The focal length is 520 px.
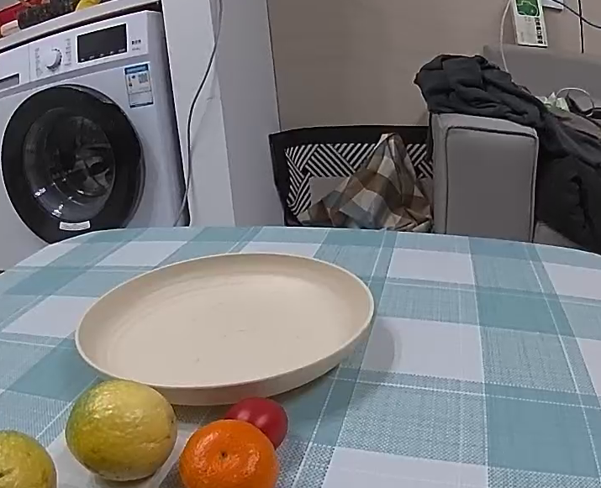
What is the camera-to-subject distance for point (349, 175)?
5.655 feet

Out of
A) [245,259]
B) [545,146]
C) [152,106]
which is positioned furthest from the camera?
[152,106]

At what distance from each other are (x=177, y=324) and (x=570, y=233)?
0.839 metres

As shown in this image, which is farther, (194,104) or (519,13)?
(519,13)

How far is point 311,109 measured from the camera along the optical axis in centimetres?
174.1

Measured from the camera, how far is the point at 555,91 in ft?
4.687

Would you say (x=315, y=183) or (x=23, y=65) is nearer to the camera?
(x=23, y=65)

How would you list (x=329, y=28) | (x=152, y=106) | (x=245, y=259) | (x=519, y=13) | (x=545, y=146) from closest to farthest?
(x=245, y=259) < (x=545, y=146) < (x=152, y=106) < (x=519, y=13) < (x=329, y=28)

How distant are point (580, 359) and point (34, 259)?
1.884 ft

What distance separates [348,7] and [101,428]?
65.67 inches

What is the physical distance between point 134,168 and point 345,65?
2.637 ft

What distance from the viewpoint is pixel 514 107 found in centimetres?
95.7

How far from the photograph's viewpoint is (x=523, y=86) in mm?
1447

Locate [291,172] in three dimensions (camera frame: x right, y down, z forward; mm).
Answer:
(-28, -245, 1757)

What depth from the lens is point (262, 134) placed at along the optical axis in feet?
5.207

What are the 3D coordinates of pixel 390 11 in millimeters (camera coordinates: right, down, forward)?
(308, -779, 1564)

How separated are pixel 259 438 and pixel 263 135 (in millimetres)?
1455

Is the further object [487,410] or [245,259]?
[245,259]

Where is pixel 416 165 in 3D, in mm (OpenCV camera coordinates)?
(385, -270, 1682)

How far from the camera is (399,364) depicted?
12.12 inches

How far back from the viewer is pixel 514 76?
4.747ft

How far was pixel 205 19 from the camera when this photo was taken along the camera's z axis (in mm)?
1181

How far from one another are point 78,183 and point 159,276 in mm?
1261
